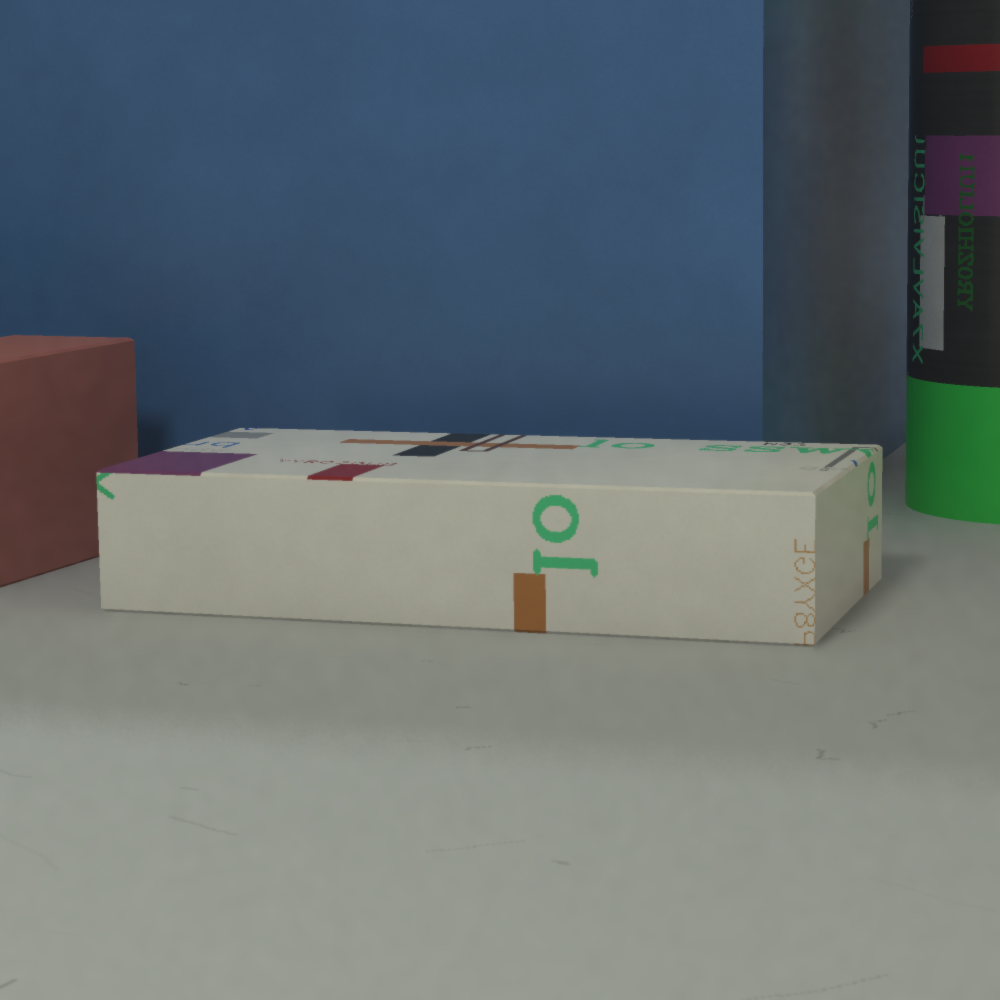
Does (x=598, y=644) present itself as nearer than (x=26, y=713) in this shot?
No

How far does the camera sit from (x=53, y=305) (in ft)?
2.587

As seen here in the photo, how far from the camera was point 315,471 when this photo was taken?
0.640 meters

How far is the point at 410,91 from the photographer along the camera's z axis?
0.744 meters

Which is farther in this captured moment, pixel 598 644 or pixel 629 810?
pixel 598 644

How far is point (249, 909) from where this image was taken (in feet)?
1.341

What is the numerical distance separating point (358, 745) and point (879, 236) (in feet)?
1.422

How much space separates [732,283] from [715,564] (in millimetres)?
142

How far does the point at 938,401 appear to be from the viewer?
781mm

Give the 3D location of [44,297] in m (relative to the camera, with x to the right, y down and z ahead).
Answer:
(-0.136, -0.060, 0.789)

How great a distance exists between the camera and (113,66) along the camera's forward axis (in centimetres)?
77.1

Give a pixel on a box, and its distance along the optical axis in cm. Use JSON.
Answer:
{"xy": [498, 533], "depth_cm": 61.9}

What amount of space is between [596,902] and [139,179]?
1.359ft

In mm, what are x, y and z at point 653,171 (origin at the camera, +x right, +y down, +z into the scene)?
(42, -90, 726)

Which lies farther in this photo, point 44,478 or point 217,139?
point 217,139

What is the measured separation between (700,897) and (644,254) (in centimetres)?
34.4

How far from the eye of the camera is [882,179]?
89.6 centimetres

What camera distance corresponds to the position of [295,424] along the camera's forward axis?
0.770 meters
